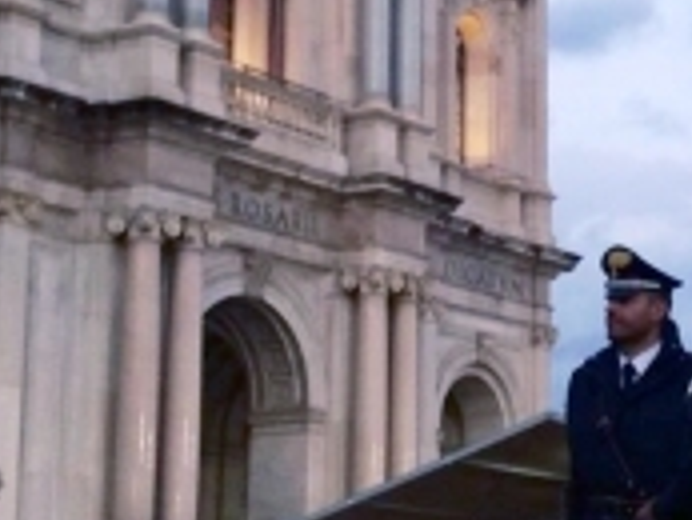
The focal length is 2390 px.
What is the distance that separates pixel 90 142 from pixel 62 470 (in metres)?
3.90

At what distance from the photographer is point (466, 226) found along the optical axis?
117 feet

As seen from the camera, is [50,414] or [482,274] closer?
[50,414]

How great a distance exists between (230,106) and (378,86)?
3.13 meters

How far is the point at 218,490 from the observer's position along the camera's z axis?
1353 inches

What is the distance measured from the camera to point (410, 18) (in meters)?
34.1

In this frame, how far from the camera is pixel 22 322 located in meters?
27.8

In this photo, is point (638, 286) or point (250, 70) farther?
point (250, 70)

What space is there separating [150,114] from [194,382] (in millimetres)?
3228

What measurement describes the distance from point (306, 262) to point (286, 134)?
5.53ft

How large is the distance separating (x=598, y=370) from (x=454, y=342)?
91.4ft

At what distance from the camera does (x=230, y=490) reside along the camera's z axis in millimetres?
34423

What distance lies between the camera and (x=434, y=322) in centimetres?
3441

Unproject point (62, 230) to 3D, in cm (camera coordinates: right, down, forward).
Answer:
(-323, -35, 2852)

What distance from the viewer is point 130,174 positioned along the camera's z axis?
2861 centimetres

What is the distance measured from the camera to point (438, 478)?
19.8 meters

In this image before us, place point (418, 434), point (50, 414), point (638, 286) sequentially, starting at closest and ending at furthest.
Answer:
point (638, 286) → point (50, 414) → point (418, 434)

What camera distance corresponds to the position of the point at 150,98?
2823 cm

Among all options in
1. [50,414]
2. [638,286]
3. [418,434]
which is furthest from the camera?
[418,434]

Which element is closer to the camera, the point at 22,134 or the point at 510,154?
the point at 22,134

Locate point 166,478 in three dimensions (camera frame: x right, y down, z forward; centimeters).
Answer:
(-206, 254, 2863)

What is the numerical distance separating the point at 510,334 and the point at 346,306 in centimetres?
514

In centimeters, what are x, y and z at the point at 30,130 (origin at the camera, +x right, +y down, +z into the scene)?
(-354, -148, 2816)
